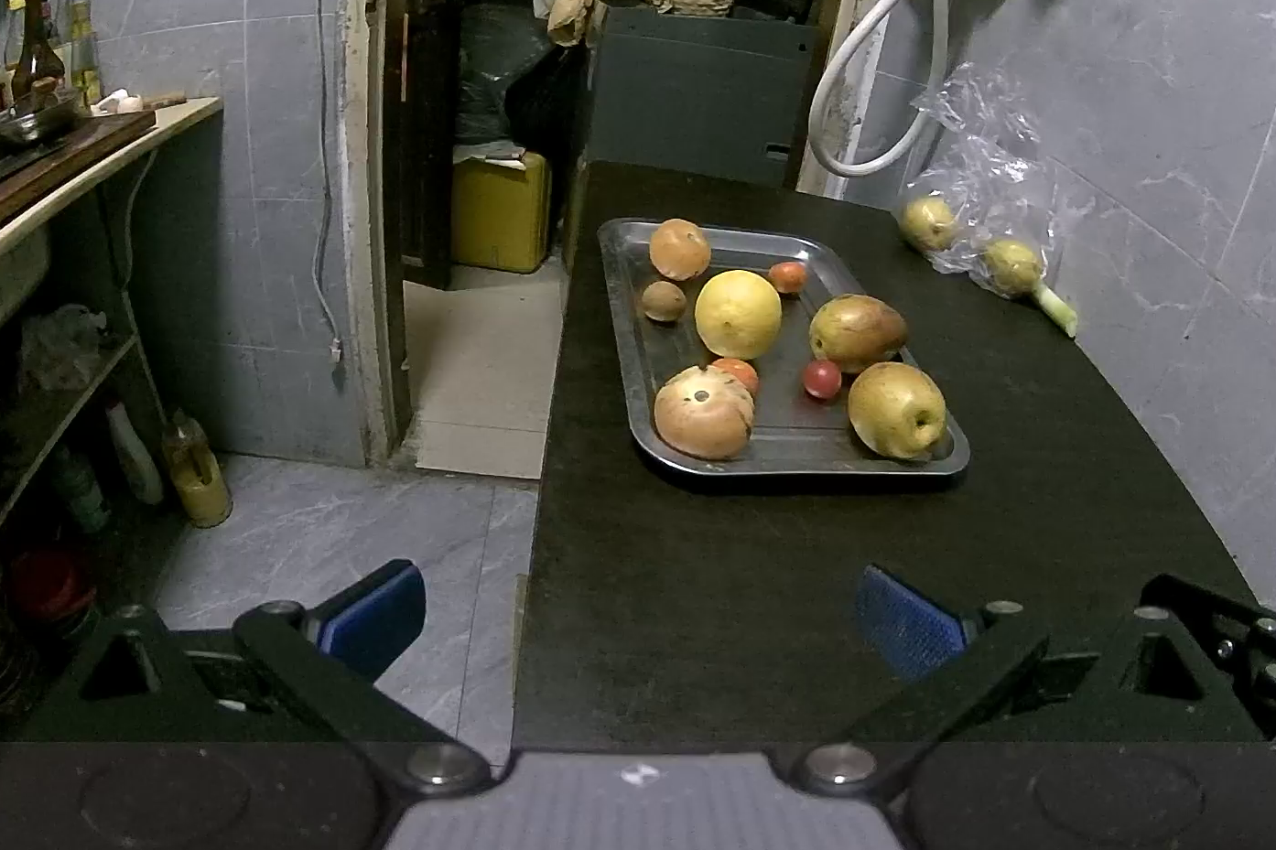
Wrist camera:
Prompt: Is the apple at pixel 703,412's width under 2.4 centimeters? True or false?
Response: false

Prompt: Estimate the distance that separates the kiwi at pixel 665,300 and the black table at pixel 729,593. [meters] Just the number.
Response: 0.221

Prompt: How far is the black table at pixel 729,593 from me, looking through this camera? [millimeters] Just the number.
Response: 290

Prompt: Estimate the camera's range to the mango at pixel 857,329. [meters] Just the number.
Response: 0.414

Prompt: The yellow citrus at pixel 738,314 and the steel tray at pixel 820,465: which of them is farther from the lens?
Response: yellow citrus

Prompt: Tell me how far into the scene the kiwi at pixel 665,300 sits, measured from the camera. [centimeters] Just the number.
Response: 45.0

